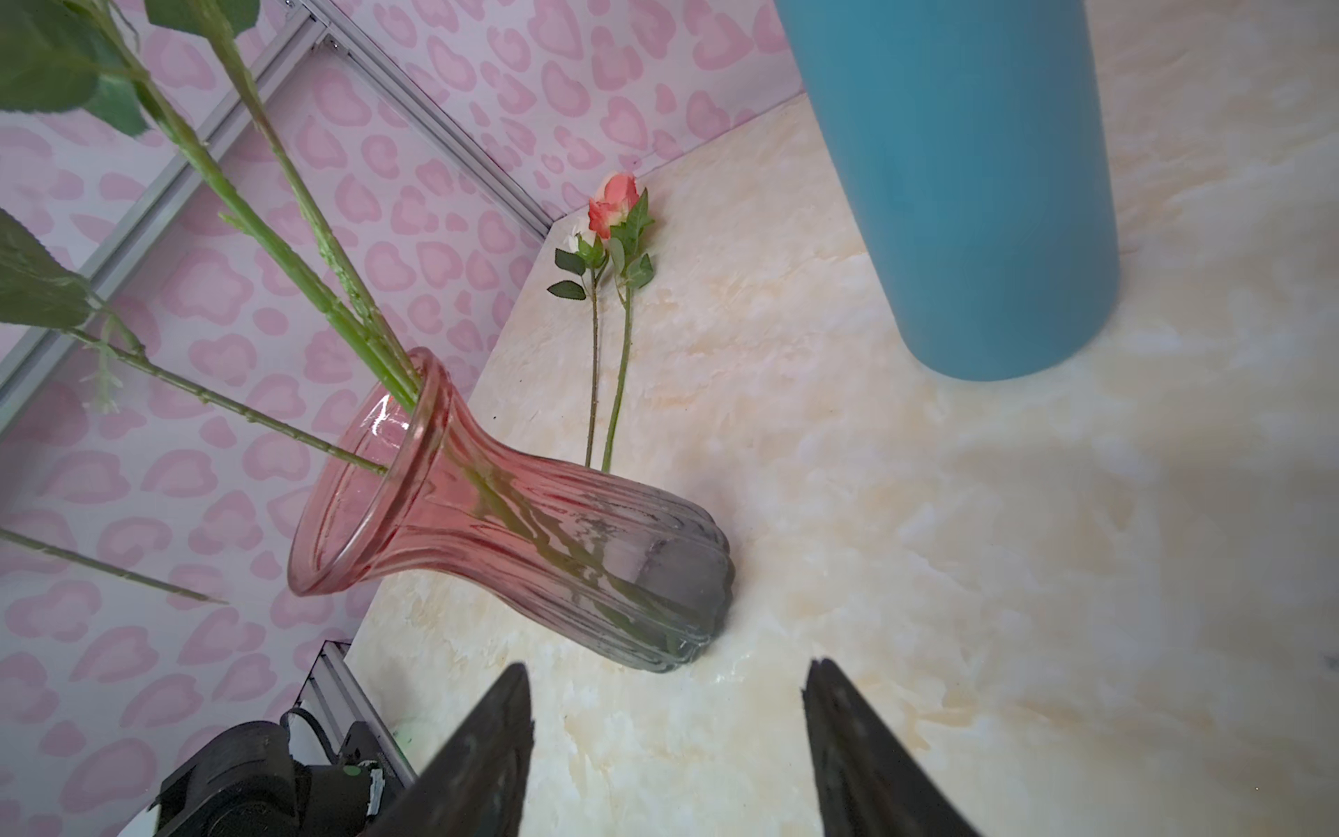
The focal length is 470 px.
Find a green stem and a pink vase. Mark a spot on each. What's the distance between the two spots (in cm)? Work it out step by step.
Green stem: pixel (109, 570), depth ≈ 53.1 cm
Pink vase: pixel (588, 547), depth ≈ 23.8 cm
Gap in the image plane ≈ 60.1 cm
Depth gap = 53.1 - 23.8 = 29.3 cm
Distance = sqrt(gap in the image plane^2 + depth gap^2) = sqrt(60.1^2 + 29.3^2) = 66.9 cm
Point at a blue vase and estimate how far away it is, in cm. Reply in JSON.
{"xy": [950, 91], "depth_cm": 14.4}
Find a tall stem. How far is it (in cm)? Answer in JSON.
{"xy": [607, 448], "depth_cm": 44.7}
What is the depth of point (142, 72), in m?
0.133
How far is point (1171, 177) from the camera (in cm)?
24.1
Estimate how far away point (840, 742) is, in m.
0.075
